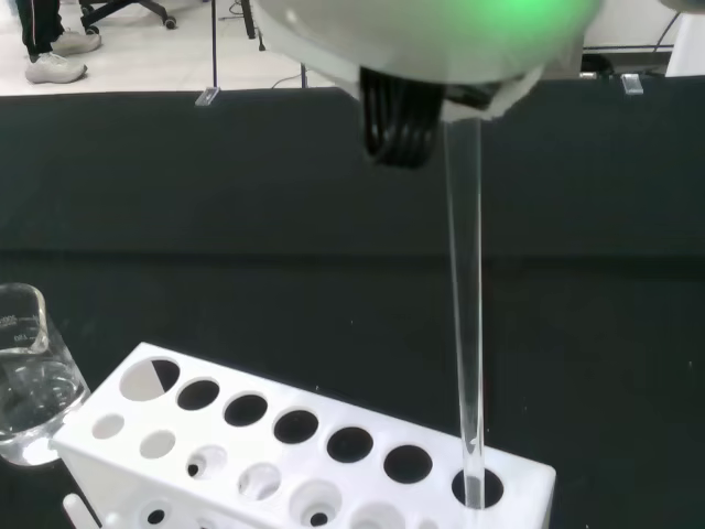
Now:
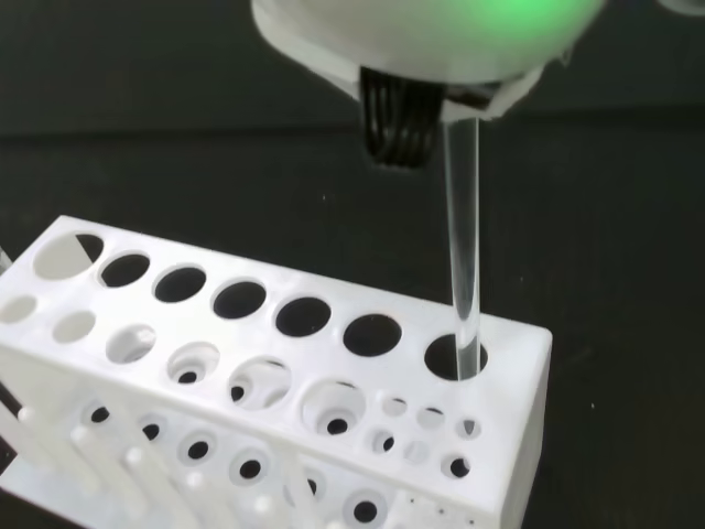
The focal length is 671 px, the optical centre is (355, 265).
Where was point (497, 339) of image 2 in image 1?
[510, 475]
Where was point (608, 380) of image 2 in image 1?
[598, 507]
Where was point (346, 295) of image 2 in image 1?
[385, 427]
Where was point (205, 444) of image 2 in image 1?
out of view
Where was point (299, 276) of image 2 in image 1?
[345, 407]
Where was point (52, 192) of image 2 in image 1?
[107, 306]
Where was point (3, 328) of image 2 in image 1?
[97, 443]
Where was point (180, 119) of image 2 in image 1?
[222, 244]
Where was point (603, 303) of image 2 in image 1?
[593, 436]
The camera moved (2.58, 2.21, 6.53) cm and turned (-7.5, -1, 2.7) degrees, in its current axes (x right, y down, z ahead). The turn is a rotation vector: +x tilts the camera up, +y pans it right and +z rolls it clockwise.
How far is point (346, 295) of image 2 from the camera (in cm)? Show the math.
In image 1: (385, 427)
Lens distortion: small
With the camera's turn undone = (385, 427) rotated by (7.5, 1, -2.7) degrees = (401, 335)
Shift in x = 401 - 346 = 55 px
Pixels from centre = 401 - 355 = 46 px
Depth = (focal length * move right - pixels from centre * move ahead) / shift = (671 * 2.58 - 46 * 6.53) / 55 = (1731.18 - 300.38) / 55 = 1430.8 / 55 = 26.0 cm
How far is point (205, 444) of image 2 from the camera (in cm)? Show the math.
In image 1: out of view, so can't triangulate
Depth ≈ 32.4 cm
